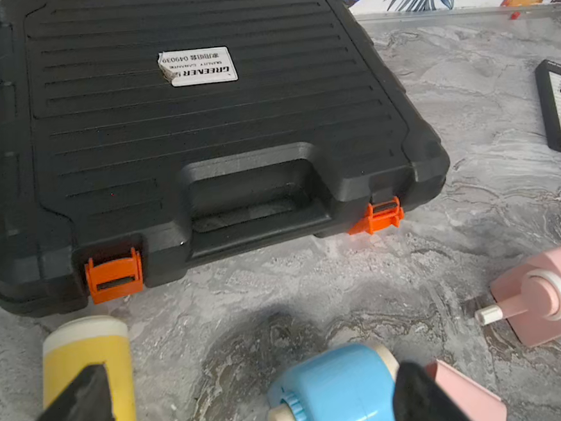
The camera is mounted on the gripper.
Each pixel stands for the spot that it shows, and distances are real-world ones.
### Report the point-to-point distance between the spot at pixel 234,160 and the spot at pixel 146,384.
16.2 centimeters

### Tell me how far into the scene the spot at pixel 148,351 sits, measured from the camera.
32.7 centimeters

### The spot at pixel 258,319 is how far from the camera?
35.6 centimeters

